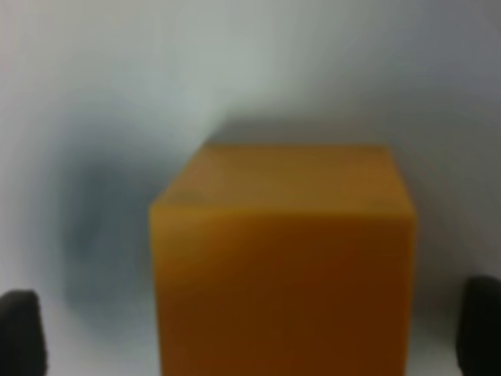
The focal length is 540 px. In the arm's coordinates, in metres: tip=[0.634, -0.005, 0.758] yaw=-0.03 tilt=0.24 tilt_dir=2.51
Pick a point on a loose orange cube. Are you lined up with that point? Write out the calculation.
Loose orange cube: pixel (283, 261)
Going straight down, the gripper lands at: (244, 314)
Gap right in the picture ≈ 0.010 m
Gap up in the picture ≈ 0.023 m
Picture right, in the arm's axes = (cos(yaw), sin(yaw)) = (cos(-0.03), sin(-0.03)) = (1.000, -0.030)
Picture up, in the arm's axes = (-sin(yaw), cos(yaw)) = (0.030, 1.000)
Move = gap right × picture right + gap up × picture up = 0.010 × (1.000, -0.030) + 0.023 × (0.030, 1.000) = (0.011, 0.023) m
Target = tip + move = (0.634, -0.005) + (0.011, 0.023) = (0.645, 0.018) m
Distance to move = √(0.011² + 0.023²) = 0.025 m
Lined up (within 0.02 m)? 0.025 ≥ 0.02, so no
